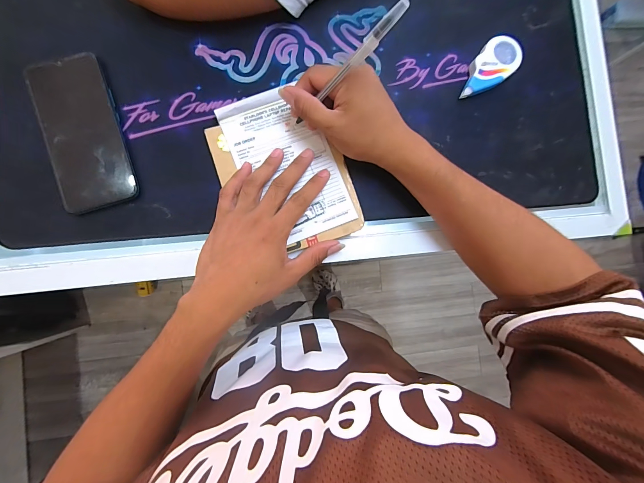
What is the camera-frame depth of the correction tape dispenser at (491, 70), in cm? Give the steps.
Edge pixels: (516, 40), (459, 98)
True span parallel to the image plane ≈ 9.8 cm
Apparent span = √((516 − 459)² + (98 − 40)²) = 81 px
Focal length ≈ 300 px
Depth = focal length × true span ÷ apparent span = 300 × 9.8 ÷ 81 = 36.3 cm
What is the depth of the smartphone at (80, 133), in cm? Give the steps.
Edge pixels: (59, 59), (104, 207)
True span parallel to the image plane ≈ 16.4 cm
Apparent span = √((104 − 59)² + (207 − 59)²) = 155 px
Depth = focal length × true span ÷ apparent span = 300 × 16.4 ÷ 155 = 31.7 cm
